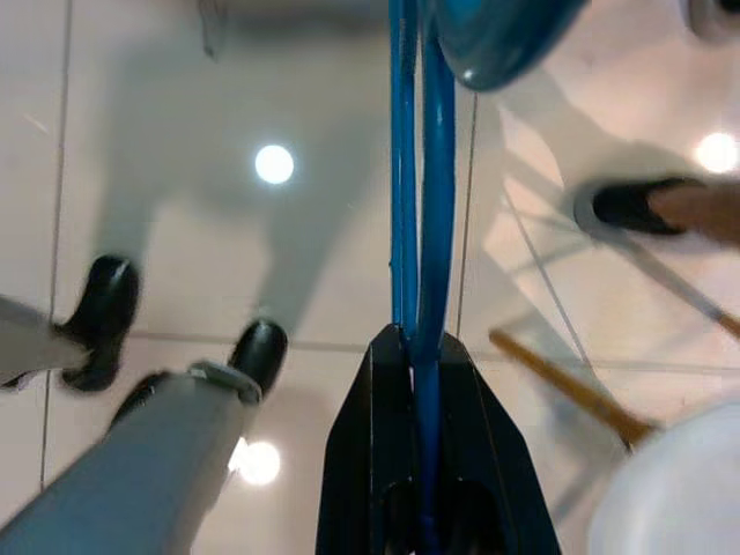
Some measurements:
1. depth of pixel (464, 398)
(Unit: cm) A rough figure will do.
It's 8 cm away.
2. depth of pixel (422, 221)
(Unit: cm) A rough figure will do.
It's 7 cm away.
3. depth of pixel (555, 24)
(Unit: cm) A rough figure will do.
It's 5 cm away.
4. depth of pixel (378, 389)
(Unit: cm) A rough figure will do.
It's 8 cm away.
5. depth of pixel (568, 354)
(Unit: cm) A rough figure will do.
It's 66 cm away.
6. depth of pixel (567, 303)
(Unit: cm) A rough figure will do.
It's 66 cm away.
